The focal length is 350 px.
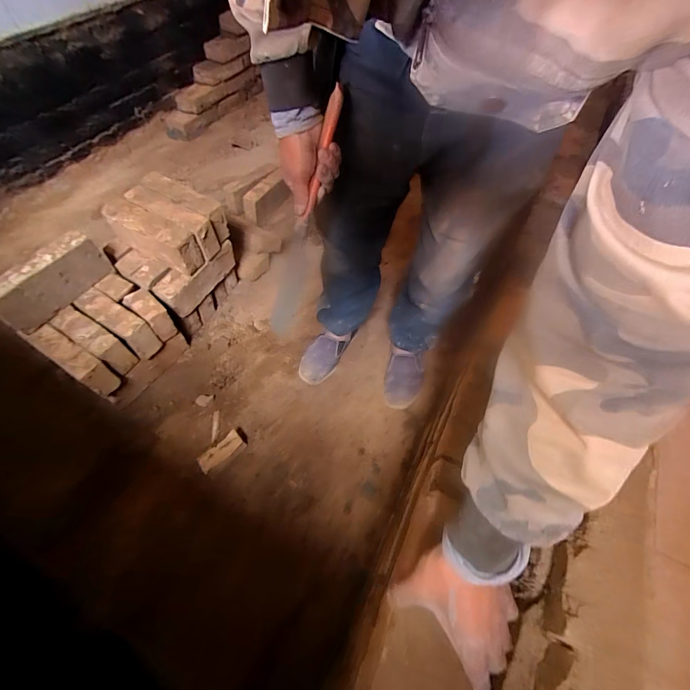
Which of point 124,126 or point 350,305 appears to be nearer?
point 350,305

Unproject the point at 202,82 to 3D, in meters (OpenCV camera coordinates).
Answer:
(-0.746, -1.366, 1.777)

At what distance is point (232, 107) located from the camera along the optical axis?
1912 millimetres

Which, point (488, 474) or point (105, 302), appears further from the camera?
point (105, 302)

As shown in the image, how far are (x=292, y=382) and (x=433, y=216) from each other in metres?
0.619

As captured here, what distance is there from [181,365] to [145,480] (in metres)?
0.344

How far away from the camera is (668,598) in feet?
1.137

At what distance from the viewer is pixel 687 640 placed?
330mm

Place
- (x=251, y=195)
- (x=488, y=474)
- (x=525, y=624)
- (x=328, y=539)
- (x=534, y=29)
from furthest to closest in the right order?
(x=251, y=195)
(x=328, y=539)
(x=525, y=624)
(x=488, y=474)
(x=534, y=29)

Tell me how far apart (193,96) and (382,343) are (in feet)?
5.670

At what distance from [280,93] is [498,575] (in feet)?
2.000

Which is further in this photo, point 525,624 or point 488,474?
point 525,624

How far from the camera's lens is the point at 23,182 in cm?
138.8

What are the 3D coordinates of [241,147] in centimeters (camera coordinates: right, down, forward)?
(-54.6, -104.0, 180.0)

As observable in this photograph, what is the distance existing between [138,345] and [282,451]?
449 mm

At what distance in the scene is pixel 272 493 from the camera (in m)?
0.843

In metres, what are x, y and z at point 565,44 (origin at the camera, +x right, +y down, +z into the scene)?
(0.110, -0.151, 0.174)

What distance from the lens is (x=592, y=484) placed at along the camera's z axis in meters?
0.256

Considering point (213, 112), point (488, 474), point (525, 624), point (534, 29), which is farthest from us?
point (213, 112)

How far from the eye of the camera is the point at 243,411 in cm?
94.7

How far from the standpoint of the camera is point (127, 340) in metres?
0.804

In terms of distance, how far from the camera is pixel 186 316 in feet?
3.258

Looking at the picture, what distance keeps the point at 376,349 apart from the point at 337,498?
1.496 ft
